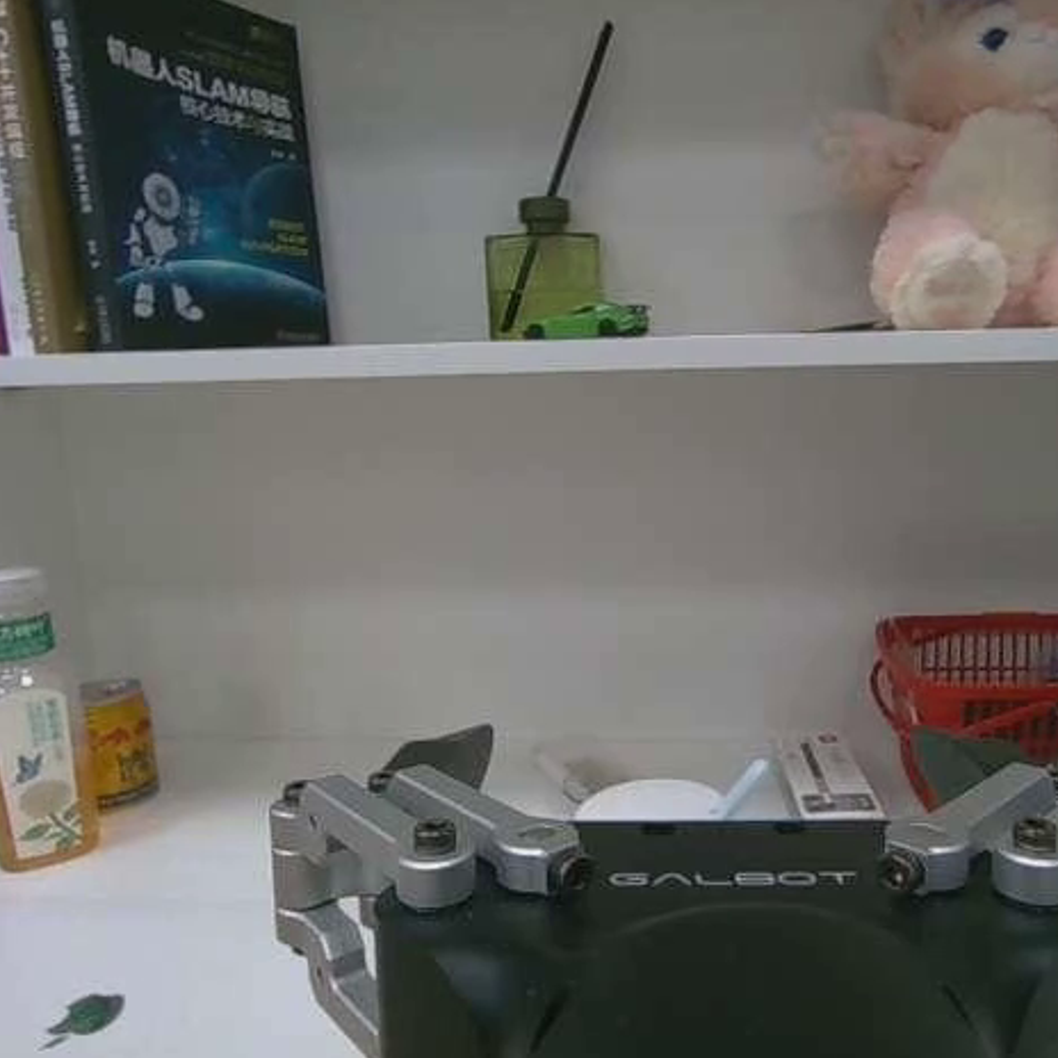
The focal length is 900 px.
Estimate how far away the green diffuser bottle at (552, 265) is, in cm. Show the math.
Real size ~ 9.0 cm
Edge pixels: (486, 270), (600, 262)
Size in pixels = sqrt((600 - 486)**2 + (270 - 262)**2) = 114 px
Distance from the camera = focal length * real size / size in pixels = 900 * 9.0 / 114 = 71.1 cm
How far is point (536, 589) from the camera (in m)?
0.788
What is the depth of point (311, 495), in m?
0.786
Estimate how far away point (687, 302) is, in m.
0.738
